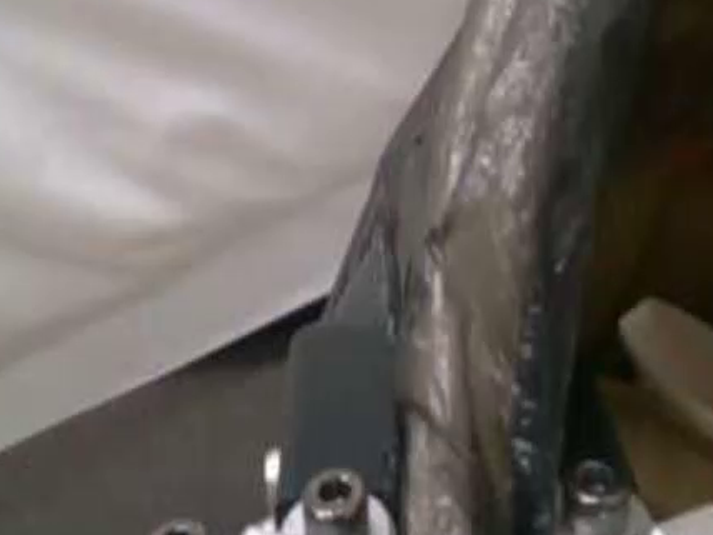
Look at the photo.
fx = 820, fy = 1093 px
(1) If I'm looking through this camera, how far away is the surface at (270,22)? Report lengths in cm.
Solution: 28.2 cm
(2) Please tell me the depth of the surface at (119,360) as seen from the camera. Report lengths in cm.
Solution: 34.8 cm
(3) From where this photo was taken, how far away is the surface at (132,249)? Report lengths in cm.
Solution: 31.0 cm
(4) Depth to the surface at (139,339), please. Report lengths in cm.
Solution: 34.3 cm
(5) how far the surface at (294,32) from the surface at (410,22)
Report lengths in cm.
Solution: 4.2 cm
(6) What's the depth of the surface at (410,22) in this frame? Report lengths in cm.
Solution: 29.0 cm
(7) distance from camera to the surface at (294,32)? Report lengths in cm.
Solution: 28.4 cm
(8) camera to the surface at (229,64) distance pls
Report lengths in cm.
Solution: 28.5 cm
